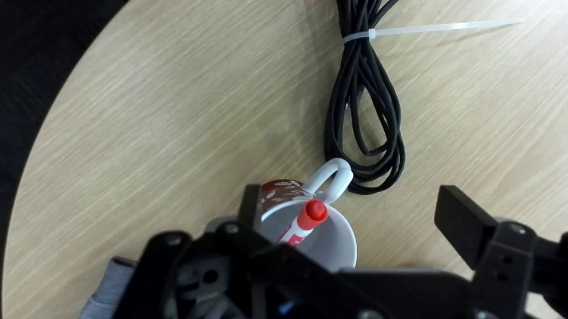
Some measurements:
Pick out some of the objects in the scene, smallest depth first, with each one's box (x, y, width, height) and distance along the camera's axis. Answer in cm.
red marker: [278, 199, 50, 47]; 23.8 cm
white zip tie: [343, 19, 182, 25]; 29.1 cm
white mug: [260, 158, 97, 114]; 29.9 cm
gray cloth: [79, 257, 160, 62]; 30.9 cm
black cable bundle: [324, 0, 82, 195]; 30.9 cm

